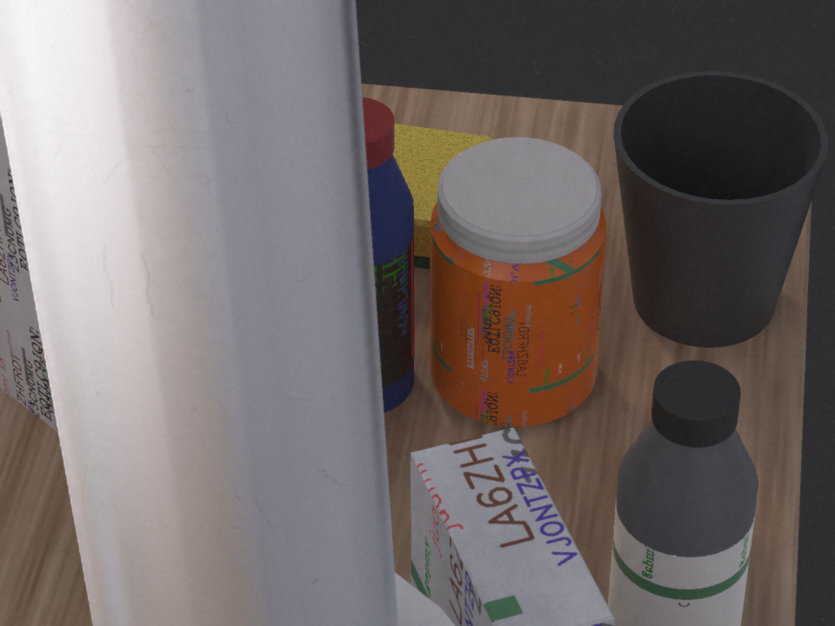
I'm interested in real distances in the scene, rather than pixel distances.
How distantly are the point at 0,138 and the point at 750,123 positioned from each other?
1.084 ft

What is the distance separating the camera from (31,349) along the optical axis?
104.6cm

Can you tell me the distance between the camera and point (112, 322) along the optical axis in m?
0.555

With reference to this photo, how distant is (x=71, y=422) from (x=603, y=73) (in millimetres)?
2062

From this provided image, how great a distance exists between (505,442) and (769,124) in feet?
1.115

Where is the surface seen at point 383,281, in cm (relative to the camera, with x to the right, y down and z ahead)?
(-1.4, -1.3, 102.7)

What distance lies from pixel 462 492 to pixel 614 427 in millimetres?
286

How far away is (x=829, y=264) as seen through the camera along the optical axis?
2398mm

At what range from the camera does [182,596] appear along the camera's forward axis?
0.605 meters

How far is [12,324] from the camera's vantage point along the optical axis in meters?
1.048

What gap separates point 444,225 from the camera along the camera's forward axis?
3.343 feet

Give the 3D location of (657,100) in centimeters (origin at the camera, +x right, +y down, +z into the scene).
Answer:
(10.2, -9.1, 109.6)

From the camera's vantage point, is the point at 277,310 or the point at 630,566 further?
the point at 630,566

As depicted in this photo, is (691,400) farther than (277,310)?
Yes

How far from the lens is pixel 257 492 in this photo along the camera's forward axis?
1.917 feet

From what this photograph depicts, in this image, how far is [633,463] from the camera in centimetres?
90.2

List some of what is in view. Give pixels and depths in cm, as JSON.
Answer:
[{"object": "jar", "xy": [516, 282], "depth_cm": 100.9}, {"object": "cup", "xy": [707, 243], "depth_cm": 105.4}]

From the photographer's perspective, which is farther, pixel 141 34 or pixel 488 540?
pixel 488 540
